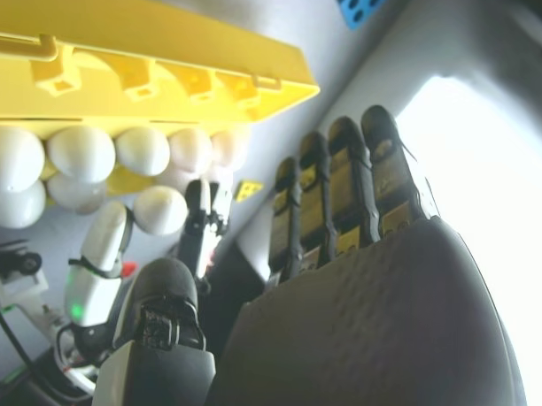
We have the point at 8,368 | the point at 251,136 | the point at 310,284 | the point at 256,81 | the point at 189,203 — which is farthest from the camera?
the point at 8,368

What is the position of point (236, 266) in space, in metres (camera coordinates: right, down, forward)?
(-0.084, 0.158, 0.715)

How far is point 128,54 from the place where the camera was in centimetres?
13.2

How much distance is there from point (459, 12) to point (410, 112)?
10.7 cm

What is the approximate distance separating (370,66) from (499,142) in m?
0.18

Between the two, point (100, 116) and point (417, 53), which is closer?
point (100, 116)

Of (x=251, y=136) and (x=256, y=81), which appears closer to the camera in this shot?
(x=256, y=81)

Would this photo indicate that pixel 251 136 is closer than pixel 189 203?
No

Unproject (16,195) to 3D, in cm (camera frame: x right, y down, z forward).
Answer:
(-16.1, -0.4, 19.1)

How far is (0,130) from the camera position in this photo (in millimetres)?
171

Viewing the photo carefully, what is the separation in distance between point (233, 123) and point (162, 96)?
0.07m

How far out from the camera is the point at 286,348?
71mm

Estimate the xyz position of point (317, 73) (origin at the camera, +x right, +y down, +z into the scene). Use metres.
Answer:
(0.054, -0.148, 0.332)

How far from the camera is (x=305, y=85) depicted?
0.707 feet

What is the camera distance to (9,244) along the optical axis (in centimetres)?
28.8

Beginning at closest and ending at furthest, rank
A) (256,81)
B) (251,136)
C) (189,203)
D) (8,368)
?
(256,81) → (189,203) → (251,136) → (8,368)

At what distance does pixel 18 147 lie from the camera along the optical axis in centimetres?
17.4

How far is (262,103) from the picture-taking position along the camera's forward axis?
270 millimetres

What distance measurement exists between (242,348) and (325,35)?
11.90 inches

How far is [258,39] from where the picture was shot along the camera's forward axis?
7.73 inches

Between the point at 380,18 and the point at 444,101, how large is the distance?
11.6 centimetres

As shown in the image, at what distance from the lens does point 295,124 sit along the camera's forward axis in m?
0.39

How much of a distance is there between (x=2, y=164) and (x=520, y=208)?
1.384 feet
